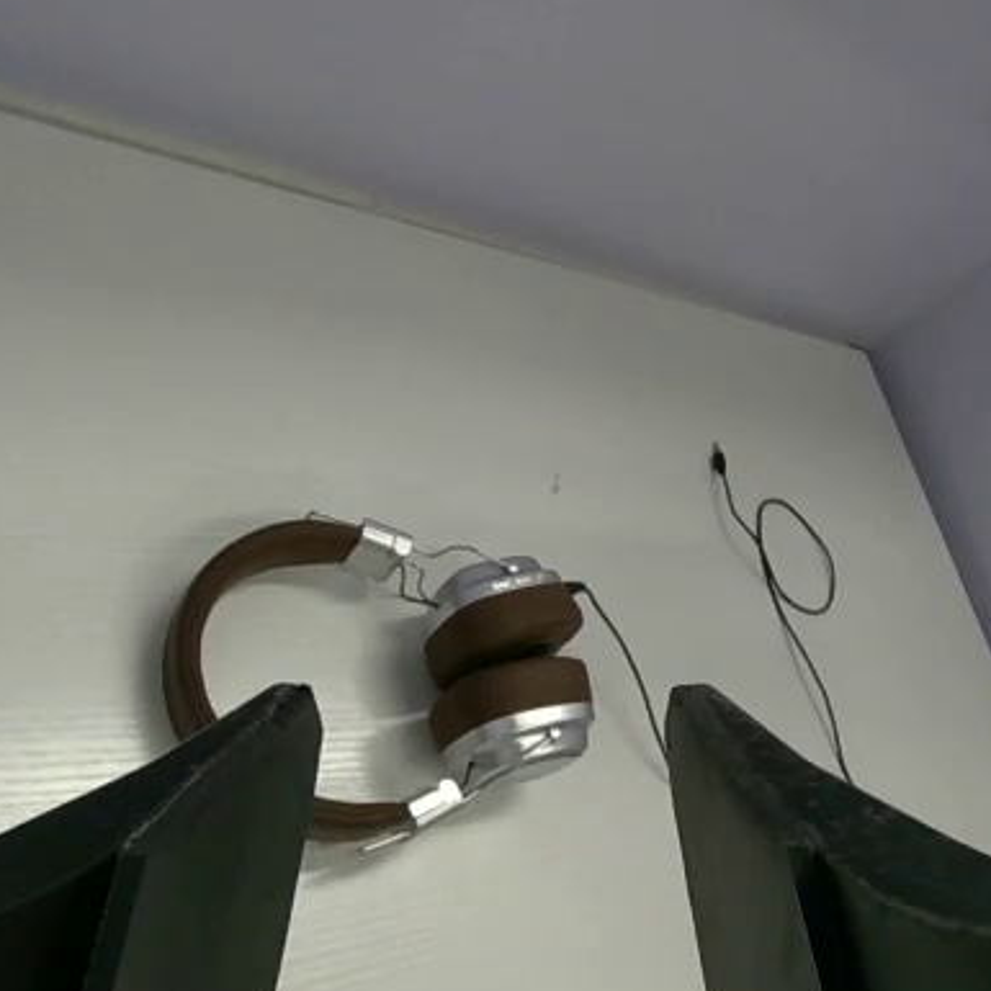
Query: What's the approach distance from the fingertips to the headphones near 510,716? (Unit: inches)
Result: 6.3 in.
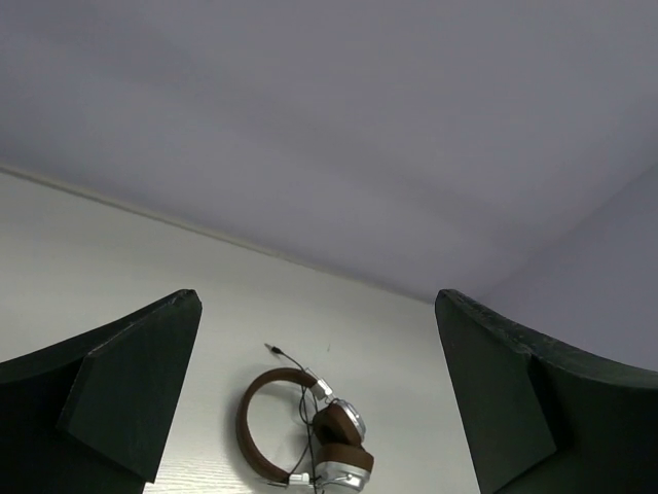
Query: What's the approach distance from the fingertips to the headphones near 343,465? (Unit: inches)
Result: 1.1 in.
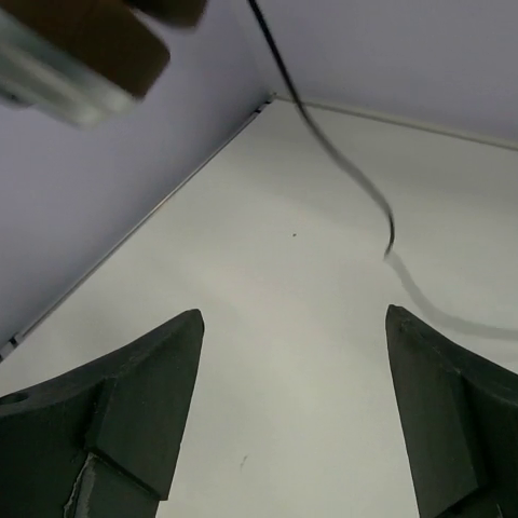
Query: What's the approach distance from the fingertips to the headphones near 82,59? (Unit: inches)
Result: 2.6 in.
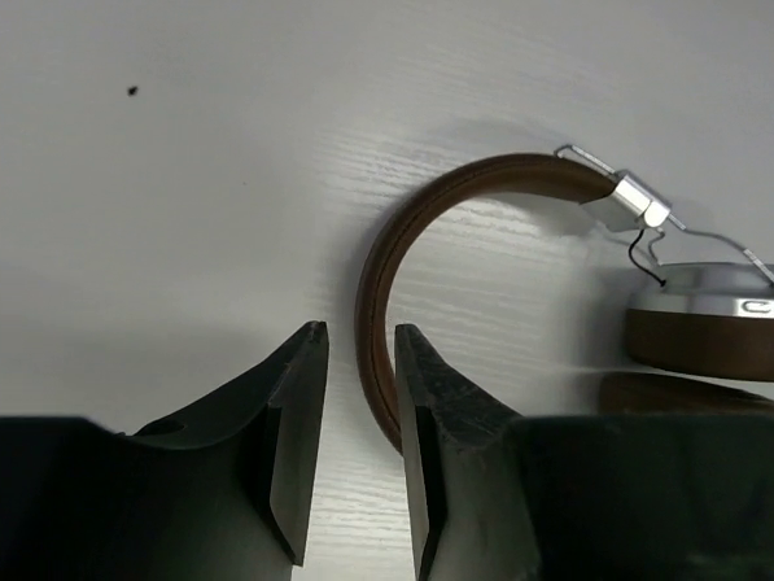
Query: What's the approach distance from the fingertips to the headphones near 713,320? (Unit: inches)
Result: 1.0 in.
